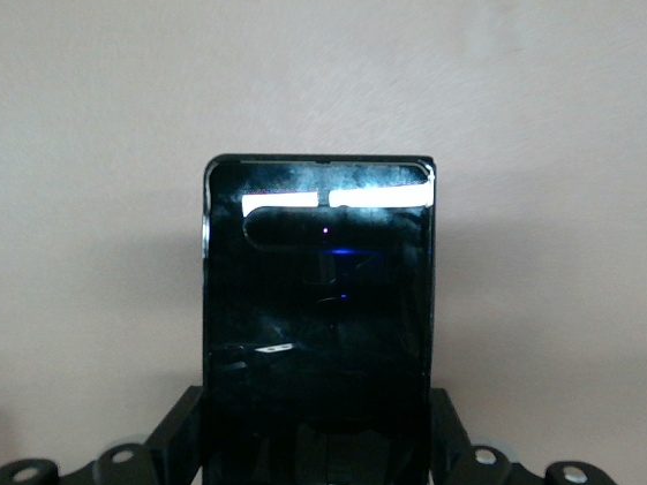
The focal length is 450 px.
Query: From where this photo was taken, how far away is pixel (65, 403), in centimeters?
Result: 20.2 cm
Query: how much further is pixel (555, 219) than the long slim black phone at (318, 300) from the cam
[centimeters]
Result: 4.4 cm
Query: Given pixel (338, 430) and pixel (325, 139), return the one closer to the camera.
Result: Pixel (338, 430)
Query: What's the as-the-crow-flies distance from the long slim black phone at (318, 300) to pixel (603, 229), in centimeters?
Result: 12.5 cm
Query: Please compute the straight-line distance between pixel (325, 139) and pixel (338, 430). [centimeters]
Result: 10.7 cm
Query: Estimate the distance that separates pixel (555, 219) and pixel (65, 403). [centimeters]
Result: 22.4 cm
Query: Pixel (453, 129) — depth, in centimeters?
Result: 17.5 cm
